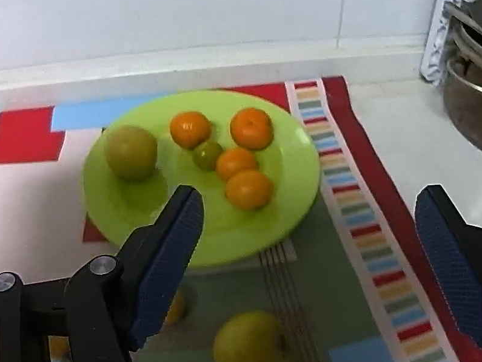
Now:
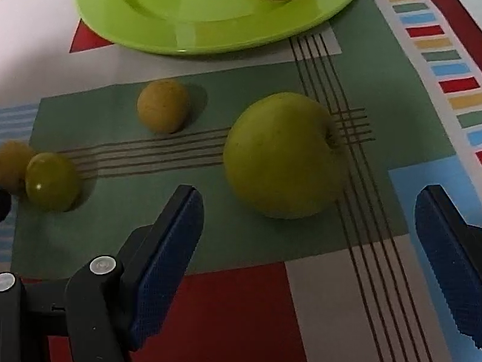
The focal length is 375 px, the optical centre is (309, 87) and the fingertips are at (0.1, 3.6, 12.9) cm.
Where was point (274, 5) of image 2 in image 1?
[244, 218]
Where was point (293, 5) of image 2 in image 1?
[259, 218]
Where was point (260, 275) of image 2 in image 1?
out of view
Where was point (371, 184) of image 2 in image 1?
out of view
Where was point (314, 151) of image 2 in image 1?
[272, 357]
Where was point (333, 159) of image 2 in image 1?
[286, 357]
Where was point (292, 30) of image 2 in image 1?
[259, 247]
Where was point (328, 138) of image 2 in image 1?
[283, 346]
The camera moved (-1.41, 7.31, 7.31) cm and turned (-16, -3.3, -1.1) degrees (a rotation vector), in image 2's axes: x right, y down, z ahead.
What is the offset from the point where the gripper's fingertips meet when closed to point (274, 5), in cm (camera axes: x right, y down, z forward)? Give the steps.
Same point in image 1: (244, 218)
Lens distortion: too large to triangulate
Depth ≈ 23.8 cm
Right of the camera = (x − centre x) × depth ÷ focal length = (274 − 309) × 23.8 ÷ 375 = -2.2 cm
Down from the camera = (y − centre y) × depth ÷ focal length = (5 − 87) × 23.8 ÷ 375 = -5.2 cm
Offset = (right, down, depth) − fingertips = (-2.2, -5.2, 23.8) − (0.1, 3.6, 12.9) = (-2.3, -8.8, 10.9) cm
Is that point where the fingertips would close? no
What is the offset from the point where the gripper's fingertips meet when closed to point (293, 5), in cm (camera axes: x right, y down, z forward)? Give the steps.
Same point in image 1: (259, 218)
Lens distortion: too large to triangulate
Depth ≈ 22.8 cm
Right of the camera = (x − centre x) × depth ÷ focal length = (293 − 309) × 22.8 ÷ 375 = -1.0 cm
Down from the camera = (y − centre y) × depth ÷ focal length = (5 − 87) × 22.8 ÷ 375 = -5.0 cm
Offset = (right, down, depth) − fingertips = (-1.0, -5.0, 22.8) − (0.1, 3.6, 12.9) = (-1.1, -8.6, 9.9) cm
Is that point where the fingertips would close? no
